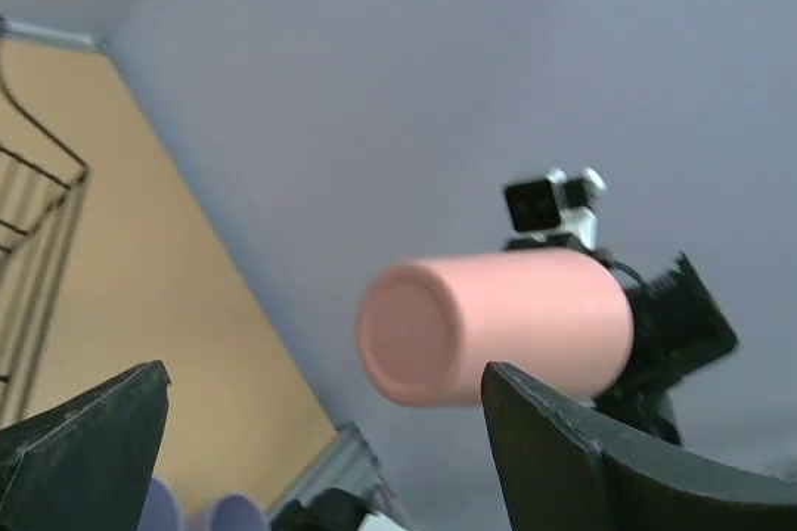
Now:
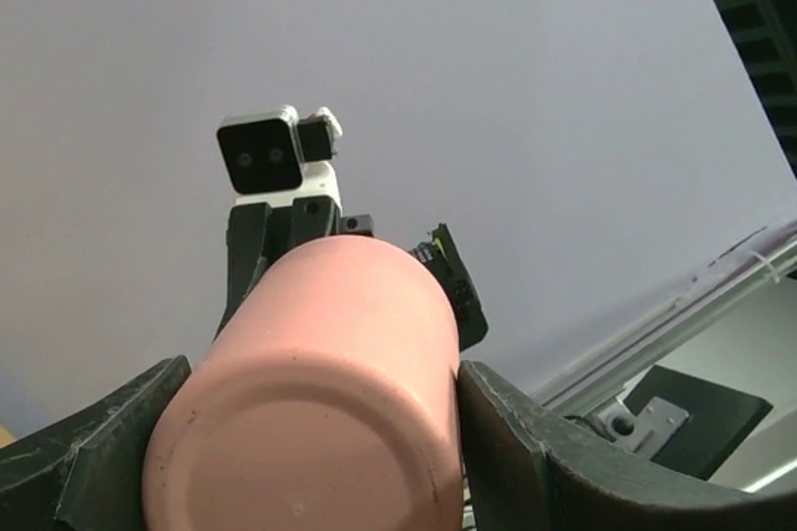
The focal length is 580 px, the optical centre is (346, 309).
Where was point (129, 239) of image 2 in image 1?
[419, 241]
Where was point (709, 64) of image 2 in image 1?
out of view
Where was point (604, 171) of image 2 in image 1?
out of view
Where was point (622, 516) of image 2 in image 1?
on the gripper
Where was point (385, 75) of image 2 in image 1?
[680, 119]
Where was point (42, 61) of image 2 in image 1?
[380, 94]
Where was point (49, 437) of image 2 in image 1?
on the gripper
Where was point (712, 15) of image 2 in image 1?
out of view
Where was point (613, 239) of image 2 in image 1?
out of view
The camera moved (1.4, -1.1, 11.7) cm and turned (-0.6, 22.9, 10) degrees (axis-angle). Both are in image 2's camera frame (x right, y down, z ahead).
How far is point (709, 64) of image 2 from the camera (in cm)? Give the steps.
Same point in image 1: out of view, so can't triangulate
Estimated depth: about 61.1 cm
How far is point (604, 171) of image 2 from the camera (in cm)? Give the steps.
Same point in image 1: out of view, so can't triangulate
Estimated depth: about 64.9 cm
